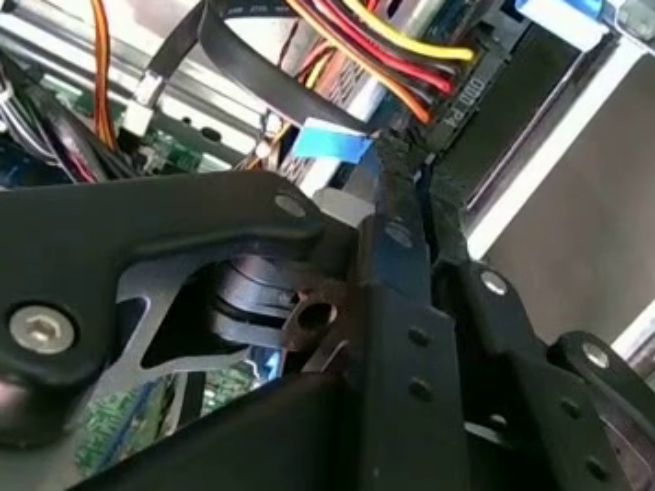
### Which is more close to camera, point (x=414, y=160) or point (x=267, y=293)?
Point (x=267, y=293)

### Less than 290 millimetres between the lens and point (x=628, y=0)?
Yes

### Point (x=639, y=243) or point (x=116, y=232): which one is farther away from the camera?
Point (x=639, y=243)

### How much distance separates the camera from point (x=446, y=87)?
144 millimetres

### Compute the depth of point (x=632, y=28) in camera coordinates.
145 millimetres

